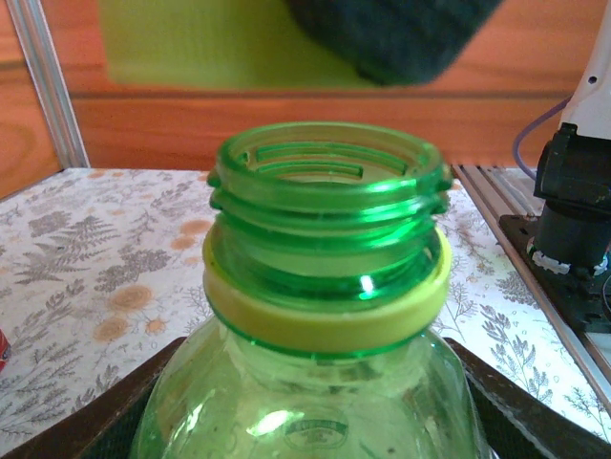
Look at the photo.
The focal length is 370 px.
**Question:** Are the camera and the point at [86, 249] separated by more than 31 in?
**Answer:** No.

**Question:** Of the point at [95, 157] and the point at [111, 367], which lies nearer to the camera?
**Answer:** The nearer one is the point at [111, 367].

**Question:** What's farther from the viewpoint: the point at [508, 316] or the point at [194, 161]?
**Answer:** The more distant is the point at [194, 161].

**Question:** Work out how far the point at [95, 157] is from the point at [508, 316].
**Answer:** Estimated: 30.0 in.

